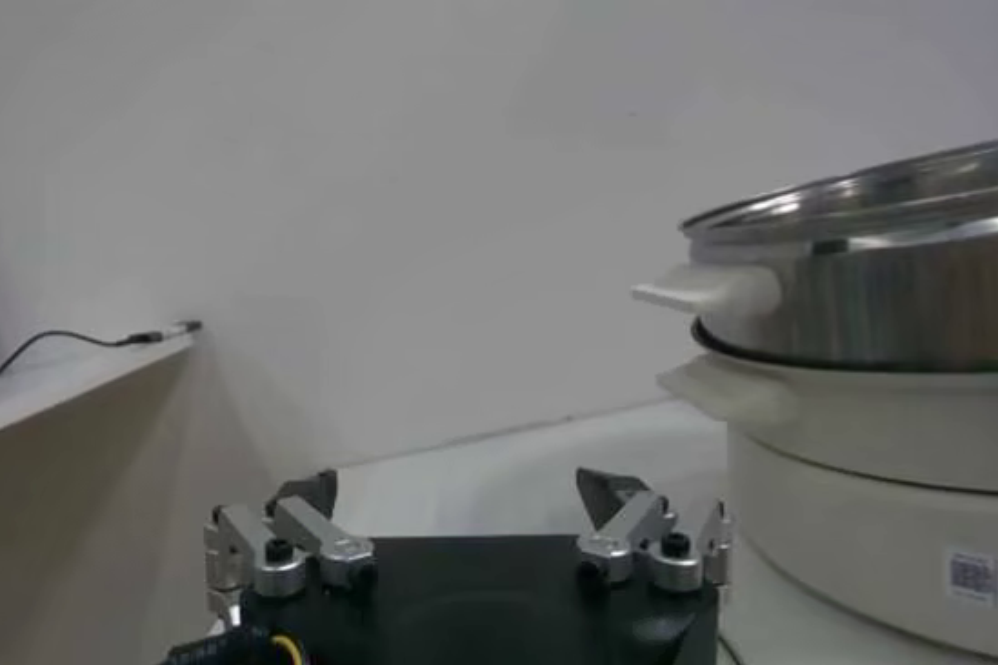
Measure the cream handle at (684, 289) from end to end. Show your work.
Physical size ≈ 7.9 cm
Endpoints: (633, 289), (780, 289)
Apparent size = 780 - 633 = 147 px
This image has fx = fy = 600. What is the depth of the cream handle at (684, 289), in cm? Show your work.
Distance from the camera = focal length × physical size / apparent size = 600 × 7.9 / 147 = 32.2 cm
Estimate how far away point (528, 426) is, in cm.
71.3
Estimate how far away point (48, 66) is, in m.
0.674
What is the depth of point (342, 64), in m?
0.649
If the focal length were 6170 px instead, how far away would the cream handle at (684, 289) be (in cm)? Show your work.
Distance from the camera = focal length × physical size / apparent size = 6170 × 7.9 / 147 = 331.6 cm
